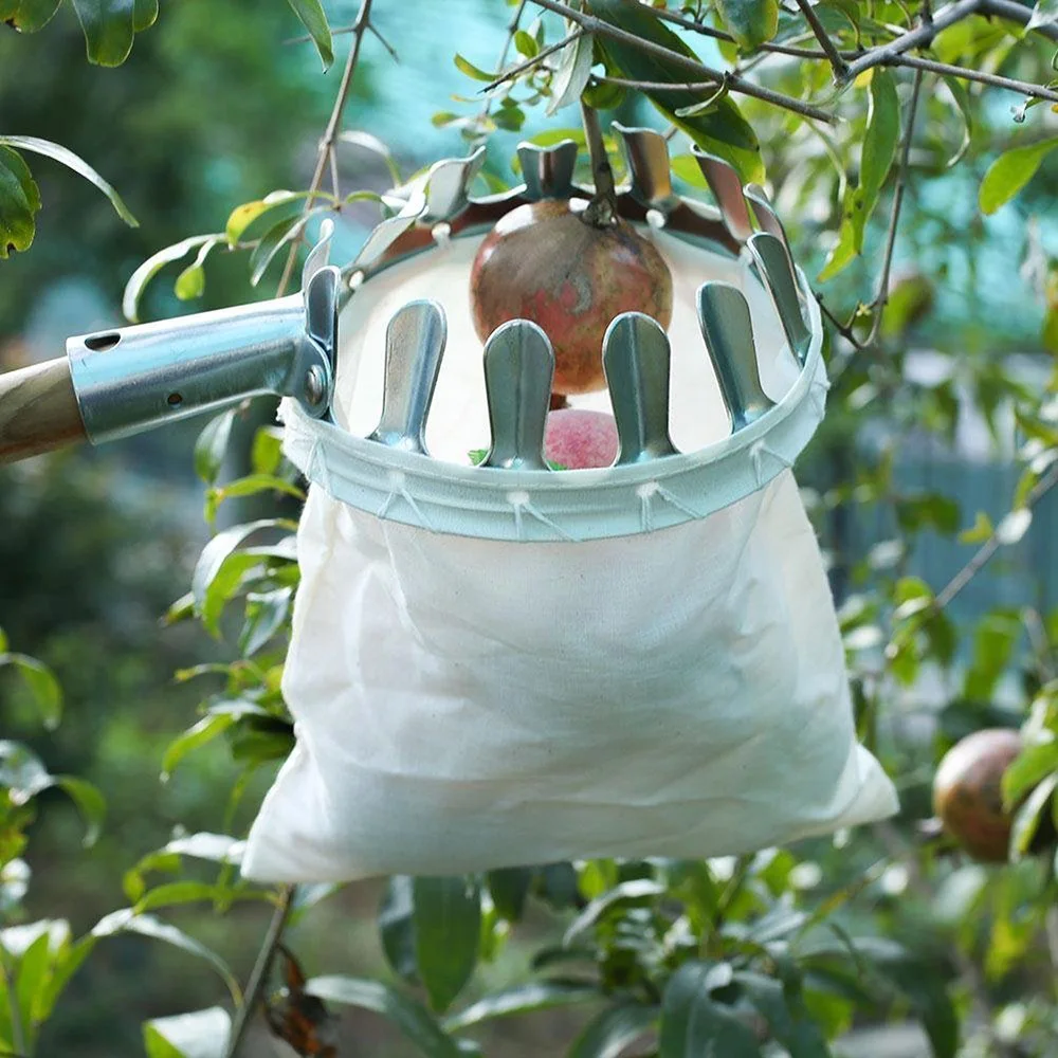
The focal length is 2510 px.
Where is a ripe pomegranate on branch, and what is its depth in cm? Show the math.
Pixel: (570, 273)
Endpoints: (560, 404), (594, 110)
Span in the image = √((594 - 560)² + (404 - 110)²) = 296 px
Real span ≈ 9.0 cm
Distance = focal length · real span / span in the image = 2510 · 9.0 / 296 = 76.3 cm
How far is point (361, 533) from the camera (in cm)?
72.9
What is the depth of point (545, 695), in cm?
72.3
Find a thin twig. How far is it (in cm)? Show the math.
Pixel: (896, 210)
Endpoints: (873, 343), (919, 70)
Span in the image = √((919 - 873)² + (343 - 70)²) = 277 px
Real span ≈ 9.2 cm
Distance = focal length · real span / span in the image = 2510 · 9.2 / 277 = 83.4 cm
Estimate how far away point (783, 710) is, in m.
0.771
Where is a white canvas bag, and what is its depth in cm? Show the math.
Pixel: (560, 623)
Endpoints: (285, 692), (819, 560)
Span in the image = √((819 - 285)² + (692 - 560)²) = 550 px
Real span ≈ 16.4 cm
Distance = focal length · real span / span in the image = 2510 · 16.4 / 550 = 74.8 cm
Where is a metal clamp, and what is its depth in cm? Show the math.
Pixel: (208, 361)
Endpoints: (75, 393), (335, 331)
Span in the image = √((335 - 75)² + (393 - 331)²) = 267 px
Real span ≈ 7.2 cm
Distance = focal length · real span / span in the image = 2510 · 7.2 / 267 = 67.7 cm
